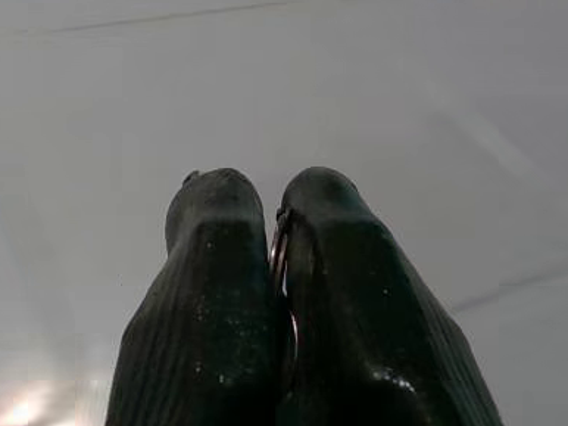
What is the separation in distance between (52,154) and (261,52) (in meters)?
0.066

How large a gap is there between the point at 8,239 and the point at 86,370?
0.101ft

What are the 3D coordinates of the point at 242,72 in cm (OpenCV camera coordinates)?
(-1.1, -3.7, 15.5)

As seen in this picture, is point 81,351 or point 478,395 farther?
point 81,351

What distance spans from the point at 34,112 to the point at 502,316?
10.9cm

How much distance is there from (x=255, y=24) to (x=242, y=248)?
11.5cm

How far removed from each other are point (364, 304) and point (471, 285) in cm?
6.4

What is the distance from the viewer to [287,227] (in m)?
0.093

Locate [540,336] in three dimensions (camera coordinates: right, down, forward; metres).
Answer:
(0.047, 0.023, 0.118)

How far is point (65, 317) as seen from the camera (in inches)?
4.04

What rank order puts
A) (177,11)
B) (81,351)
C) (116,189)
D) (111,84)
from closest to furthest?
(81,351)
(116,189)
(111,84)
(177,11)

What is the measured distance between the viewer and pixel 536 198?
145 mm

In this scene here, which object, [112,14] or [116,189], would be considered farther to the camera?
[112,14]

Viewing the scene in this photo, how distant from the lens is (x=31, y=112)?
5.21 inches

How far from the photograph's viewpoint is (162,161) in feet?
0.424

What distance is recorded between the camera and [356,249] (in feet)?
0.235

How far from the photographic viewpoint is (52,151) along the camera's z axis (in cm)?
12.6

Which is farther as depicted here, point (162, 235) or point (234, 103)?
point (234, 103)

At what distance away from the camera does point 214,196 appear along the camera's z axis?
0.094 metres

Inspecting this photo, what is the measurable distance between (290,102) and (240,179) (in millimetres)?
51

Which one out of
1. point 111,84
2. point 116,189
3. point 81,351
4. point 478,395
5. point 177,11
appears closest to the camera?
point 478,395

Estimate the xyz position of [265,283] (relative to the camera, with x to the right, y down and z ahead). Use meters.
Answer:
(-0.002, 0.008, 0.070)

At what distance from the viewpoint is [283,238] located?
0.326ft
